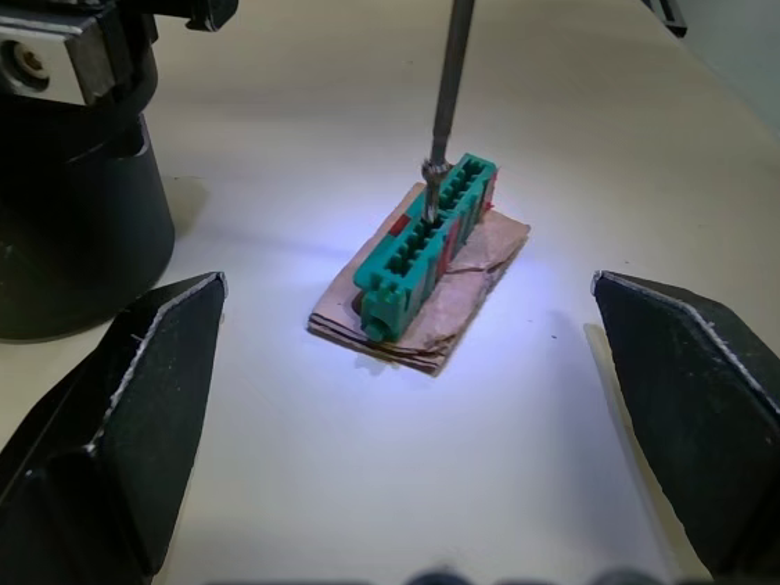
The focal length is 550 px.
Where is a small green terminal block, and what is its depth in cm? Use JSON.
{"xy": [398, 277], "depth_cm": 9.6}
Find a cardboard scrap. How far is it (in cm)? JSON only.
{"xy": [496, 240], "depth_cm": 12.2}
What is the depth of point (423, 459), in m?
0.089
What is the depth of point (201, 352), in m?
0.087
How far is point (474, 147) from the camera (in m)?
0.147
